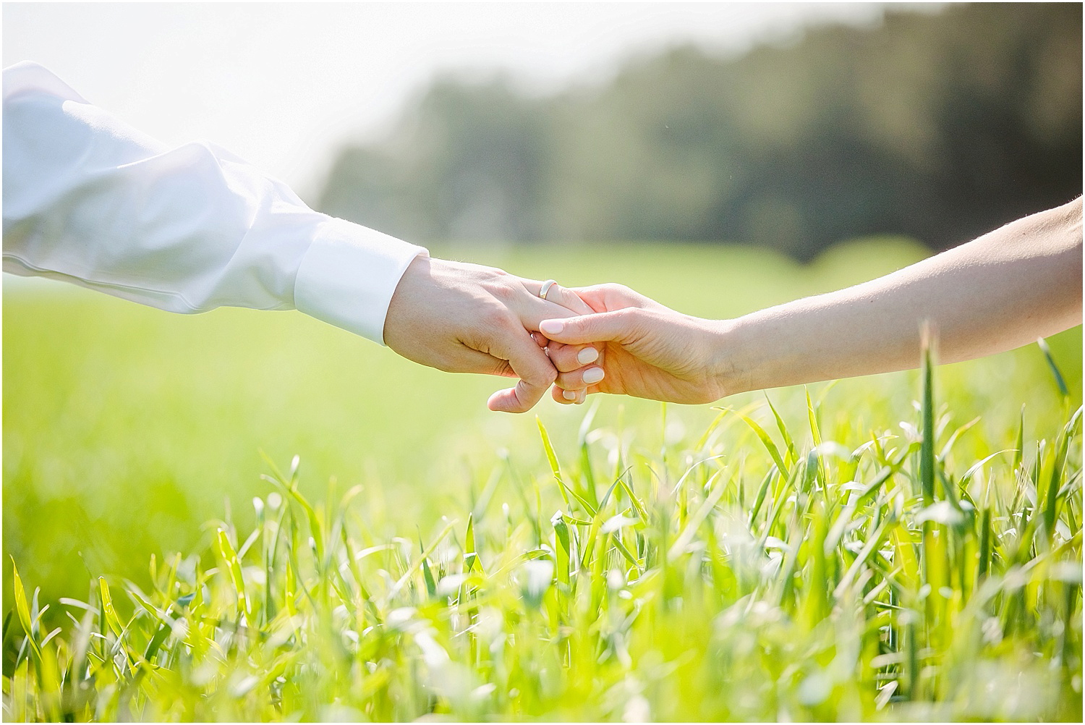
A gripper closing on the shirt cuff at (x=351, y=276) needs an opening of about 7.5 centimetres.
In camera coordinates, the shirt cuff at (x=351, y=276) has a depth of 60.5 centimetres.
